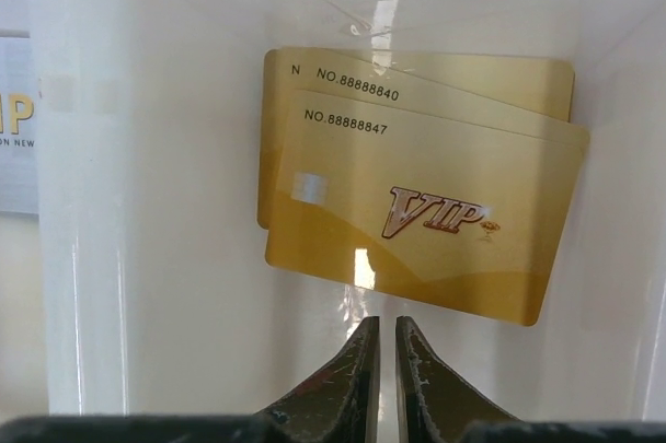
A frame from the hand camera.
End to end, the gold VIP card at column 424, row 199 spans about 83 millimeters.
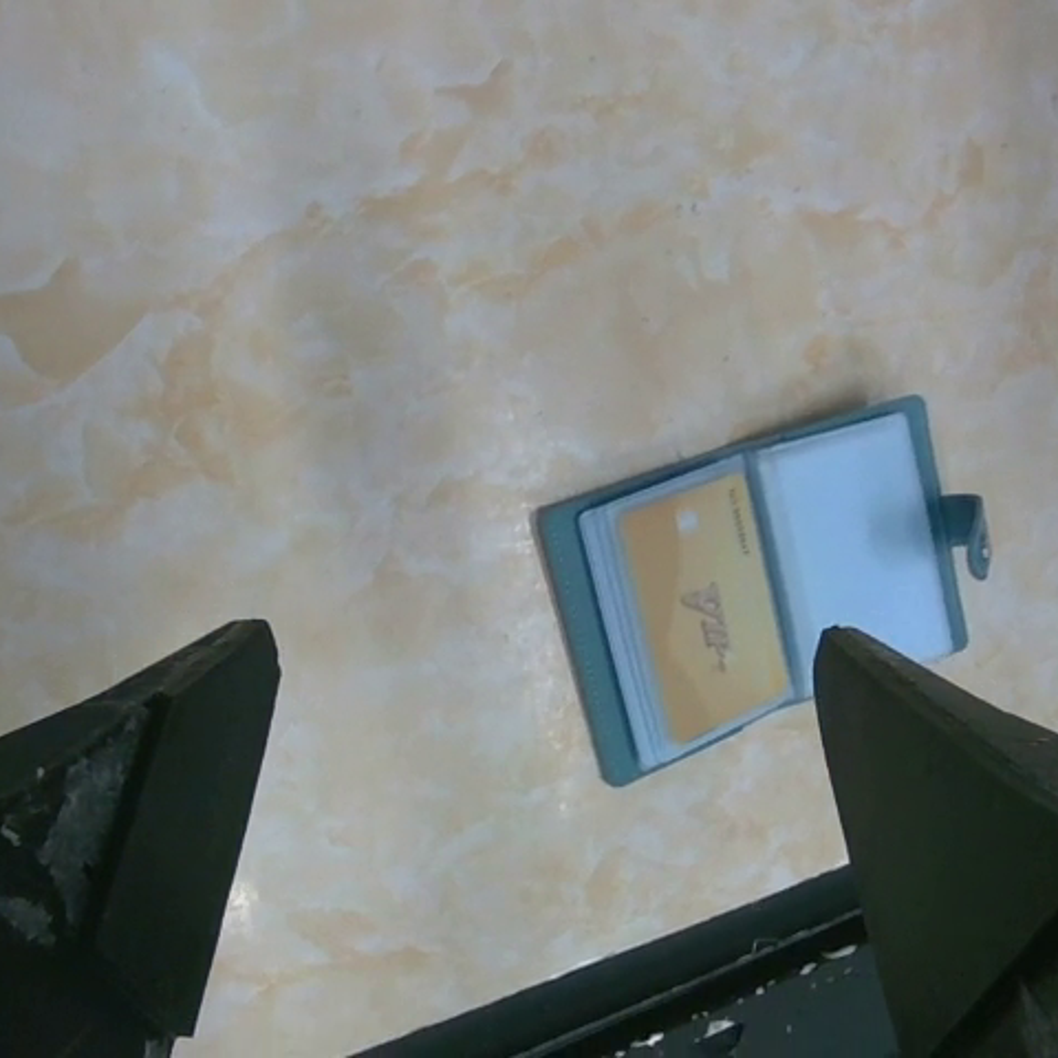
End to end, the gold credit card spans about 86 millimeters.
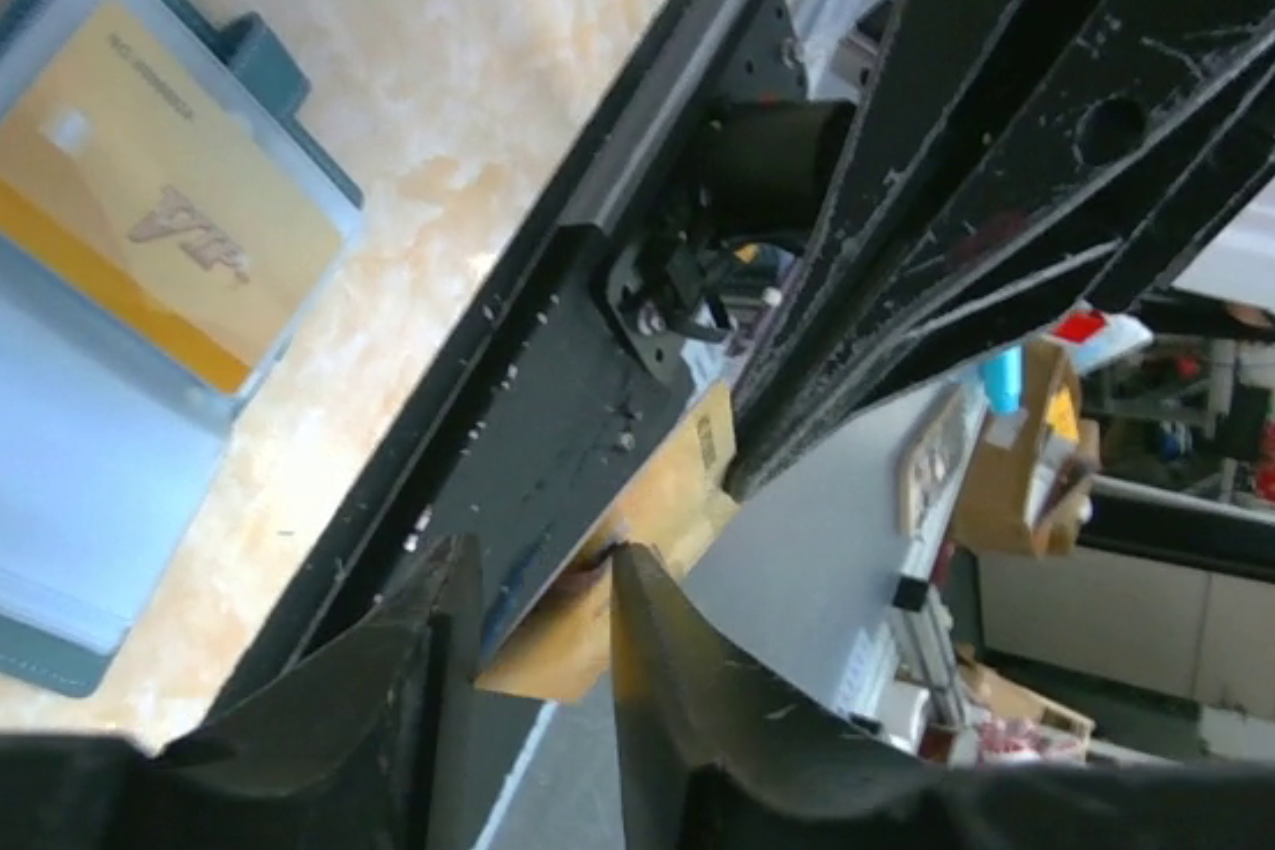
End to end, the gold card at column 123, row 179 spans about 83 millimeters.
